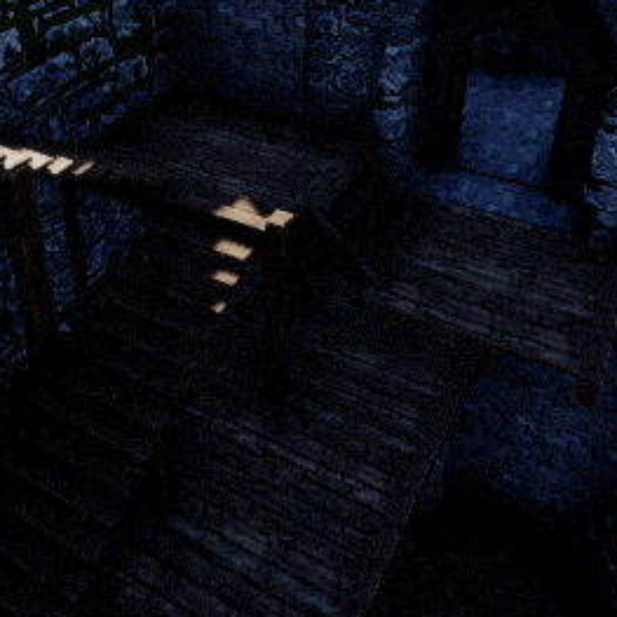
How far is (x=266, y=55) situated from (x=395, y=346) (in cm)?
530

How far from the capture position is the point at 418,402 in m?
12.1

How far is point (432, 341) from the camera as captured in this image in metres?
13.2

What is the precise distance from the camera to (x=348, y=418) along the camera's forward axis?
38.7 ft

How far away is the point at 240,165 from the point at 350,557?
5.47 meters

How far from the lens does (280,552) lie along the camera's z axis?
10128mm

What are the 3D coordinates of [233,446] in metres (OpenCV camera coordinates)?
(-1.13, 1.88, 11.28)

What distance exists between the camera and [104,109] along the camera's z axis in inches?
451

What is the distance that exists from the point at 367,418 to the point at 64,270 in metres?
5.28

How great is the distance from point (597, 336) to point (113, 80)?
25.8 ft

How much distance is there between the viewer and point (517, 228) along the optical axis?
38.4 feet

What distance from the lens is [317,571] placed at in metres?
9.98

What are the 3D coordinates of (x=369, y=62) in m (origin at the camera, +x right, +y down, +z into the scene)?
(0.95, -3.89, 11.42)

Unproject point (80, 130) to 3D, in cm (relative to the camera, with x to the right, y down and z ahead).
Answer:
(-356, -278, 1112)

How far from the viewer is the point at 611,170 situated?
10620 mm

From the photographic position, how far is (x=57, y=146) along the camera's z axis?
32.8 ft
